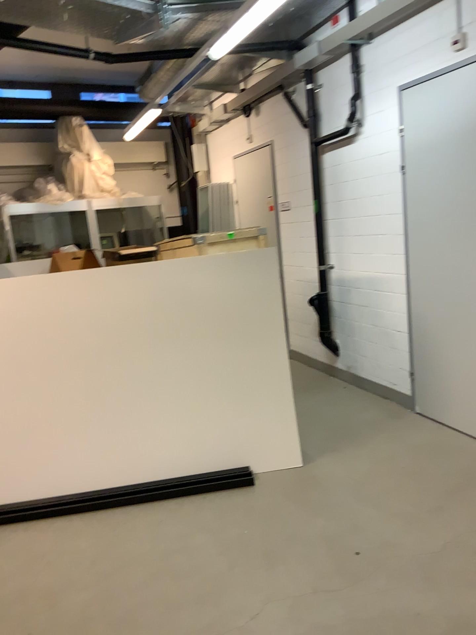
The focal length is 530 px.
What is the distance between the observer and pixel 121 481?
3248mm

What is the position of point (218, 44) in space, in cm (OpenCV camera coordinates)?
(-13, -180, 357)

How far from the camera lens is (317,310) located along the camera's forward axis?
477cm

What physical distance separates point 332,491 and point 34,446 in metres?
1.81

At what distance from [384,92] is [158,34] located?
1.65m

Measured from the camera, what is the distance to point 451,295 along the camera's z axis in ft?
11.4

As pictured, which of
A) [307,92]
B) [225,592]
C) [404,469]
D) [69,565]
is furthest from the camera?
[307,92]

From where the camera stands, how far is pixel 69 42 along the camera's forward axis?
351cm

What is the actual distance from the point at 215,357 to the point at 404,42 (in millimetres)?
2448

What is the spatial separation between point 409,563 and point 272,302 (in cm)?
161

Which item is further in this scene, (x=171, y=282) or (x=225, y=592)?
(x=171, y=282)

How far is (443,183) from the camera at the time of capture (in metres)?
3.35

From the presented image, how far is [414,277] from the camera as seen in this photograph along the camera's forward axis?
370cm

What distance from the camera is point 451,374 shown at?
11.7ft

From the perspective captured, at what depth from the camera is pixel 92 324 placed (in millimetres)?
3264

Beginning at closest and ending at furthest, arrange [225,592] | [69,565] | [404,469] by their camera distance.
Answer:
[225,592] < [69,565] < [404,469]

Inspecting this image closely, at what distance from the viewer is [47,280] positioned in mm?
3254

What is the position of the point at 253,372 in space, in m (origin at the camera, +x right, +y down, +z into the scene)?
(0.10, 0.39, 3.33)

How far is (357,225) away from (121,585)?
3.12m

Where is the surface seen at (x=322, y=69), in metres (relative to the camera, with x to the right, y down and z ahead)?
(0.72, -2.03, 4.44)

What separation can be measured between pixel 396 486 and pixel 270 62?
3.84 m

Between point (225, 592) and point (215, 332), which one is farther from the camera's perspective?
point (215, 332)

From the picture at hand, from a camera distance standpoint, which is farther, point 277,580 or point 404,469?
point 404,469
